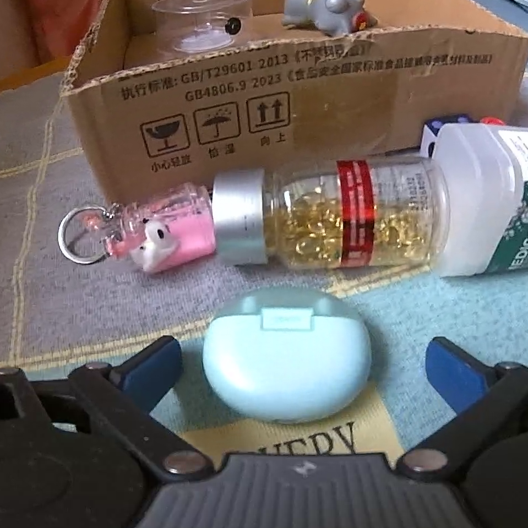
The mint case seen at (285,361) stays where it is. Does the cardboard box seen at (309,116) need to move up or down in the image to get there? down
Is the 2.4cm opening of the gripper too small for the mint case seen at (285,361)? yes
